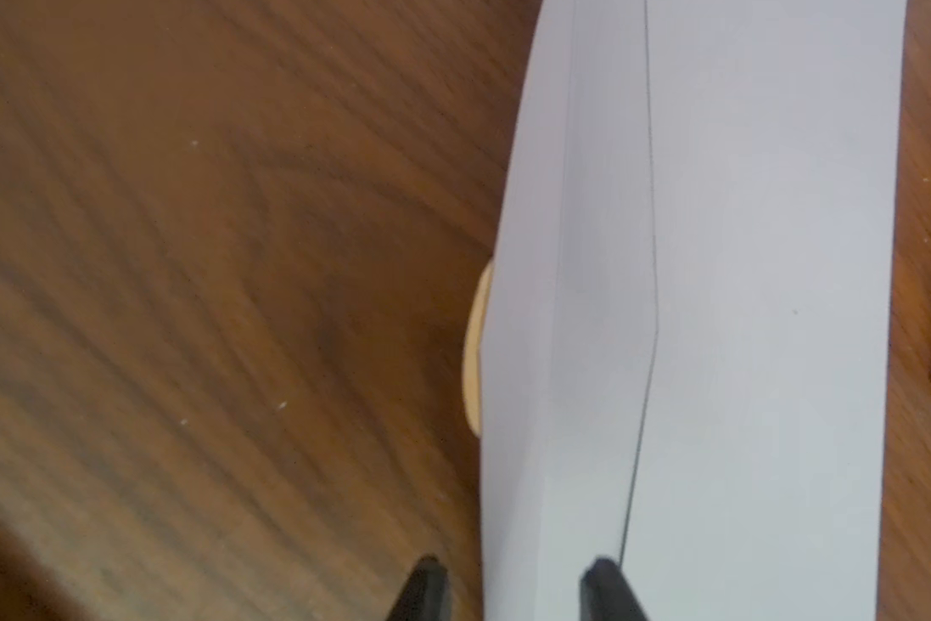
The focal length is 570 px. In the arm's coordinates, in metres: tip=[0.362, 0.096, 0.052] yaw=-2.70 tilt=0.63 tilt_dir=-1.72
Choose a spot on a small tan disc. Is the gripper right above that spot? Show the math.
Small tan disc: at (473, 364)
Going straight down, the gripper lands at: (449, 496)
Error right in the picture ≈ 0.005 m
Error up in the picture ≈ 0.027 m
Picture right, in the arm's axes = (cos(yaw), sin(yaw)) = (cos(-2.70), sin(-2.70)) = (-0.904, -0.427)
Picture up, in the arm's axes = (-sin(yaw), cos(yaw)) = (0.427, -0.904)
Move = error right · picture right + error up · picture up = 0.005 · (-0.904, -0.427) + 0.027 · (0.427, -0.904) = (0.007, -0.027) m
New position = tip + move = (0.362, 0.096) + (0.007, -0.027) = (0.369, 0.069) m
Distance to move = √(0.007² + (-0.027)²) = 0.028 m
Lined up (within 0.02 m)? 0.028 ≥ 0.02, so no
